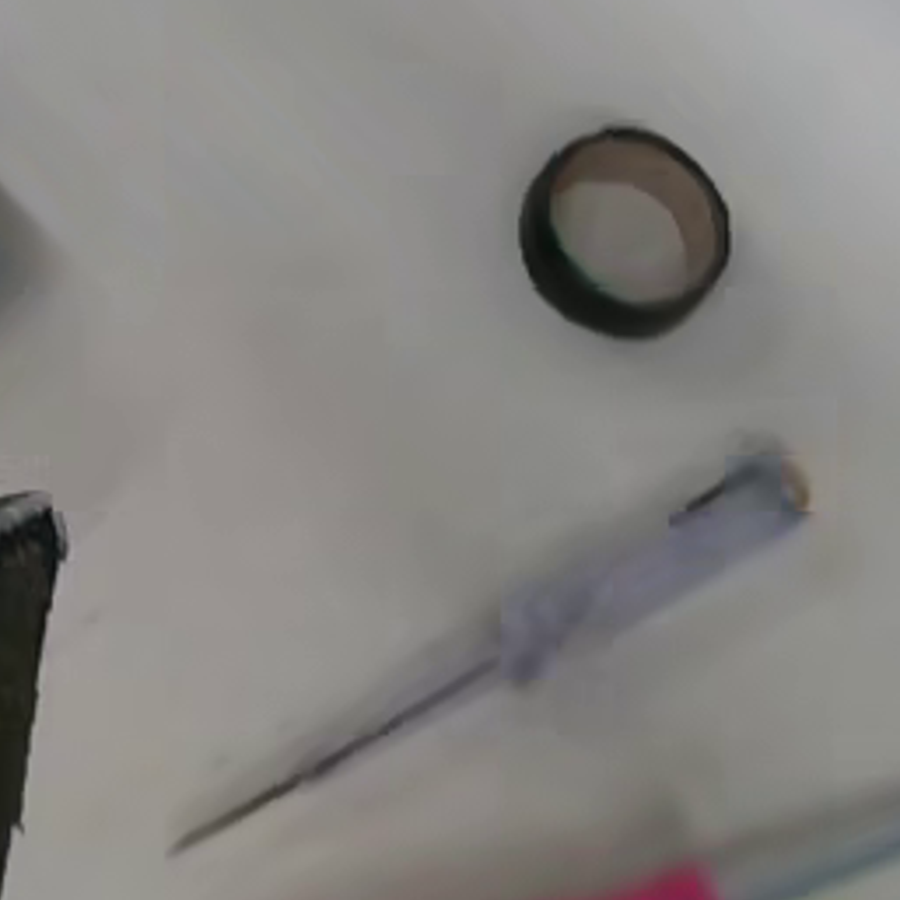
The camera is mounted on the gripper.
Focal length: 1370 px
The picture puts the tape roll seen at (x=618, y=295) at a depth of 263 millimeters.
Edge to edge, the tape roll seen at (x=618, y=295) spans 39 millimeters.
